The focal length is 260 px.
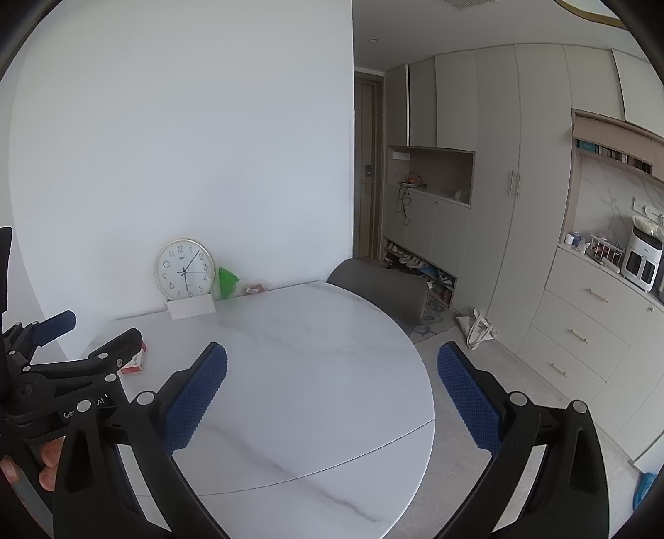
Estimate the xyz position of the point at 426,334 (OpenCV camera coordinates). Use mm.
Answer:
(762, 494, 1911)

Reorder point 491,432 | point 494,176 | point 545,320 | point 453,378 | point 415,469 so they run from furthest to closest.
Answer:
1. point 494,176
2. point 545,320
3. point 415,469
4. point 453,378
5. point 491,432

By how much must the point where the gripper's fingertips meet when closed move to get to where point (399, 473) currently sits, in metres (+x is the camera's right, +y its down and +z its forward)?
(0.141, 0.385, 0.274)

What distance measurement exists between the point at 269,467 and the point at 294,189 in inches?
36.54

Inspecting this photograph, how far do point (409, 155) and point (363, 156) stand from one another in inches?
20.89

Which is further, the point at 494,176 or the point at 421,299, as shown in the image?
the point at 494,176

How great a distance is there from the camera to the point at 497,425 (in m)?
0.06

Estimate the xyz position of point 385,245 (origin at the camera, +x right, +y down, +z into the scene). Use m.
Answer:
(0.646, -0.329, 3.023)

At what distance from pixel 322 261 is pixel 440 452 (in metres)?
1.18

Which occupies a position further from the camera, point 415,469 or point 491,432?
point 415,469

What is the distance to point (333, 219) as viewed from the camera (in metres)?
1.10

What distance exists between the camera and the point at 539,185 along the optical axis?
1.16 m

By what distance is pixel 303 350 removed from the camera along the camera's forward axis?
765 mm

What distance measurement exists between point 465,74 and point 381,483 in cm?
238.9

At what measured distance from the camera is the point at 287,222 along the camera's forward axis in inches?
40.15

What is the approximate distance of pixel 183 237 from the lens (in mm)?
856

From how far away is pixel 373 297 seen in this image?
1.05 metres

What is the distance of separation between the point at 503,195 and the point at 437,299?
121.9 centimetres

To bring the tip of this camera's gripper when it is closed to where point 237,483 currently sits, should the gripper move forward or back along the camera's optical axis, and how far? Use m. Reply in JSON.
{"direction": "forward", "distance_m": 0.243}

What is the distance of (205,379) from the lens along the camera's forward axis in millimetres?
91

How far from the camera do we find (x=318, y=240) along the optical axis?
1116 mm

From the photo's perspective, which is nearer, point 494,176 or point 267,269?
point 267,269

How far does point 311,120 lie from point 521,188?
4.644 feet

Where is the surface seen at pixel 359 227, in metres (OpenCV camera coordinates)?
(0.338, -0.561, 3.084)

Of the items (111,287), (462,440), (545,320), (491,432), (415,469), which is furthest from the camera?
(545,320)

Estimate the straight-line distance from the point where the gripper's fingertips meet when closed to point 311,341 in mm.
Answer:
700

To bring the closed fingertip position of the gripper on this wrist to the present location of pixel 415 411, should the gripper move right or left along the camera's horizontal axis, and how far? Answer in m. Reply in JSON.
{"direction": "right", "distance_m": 0.208}
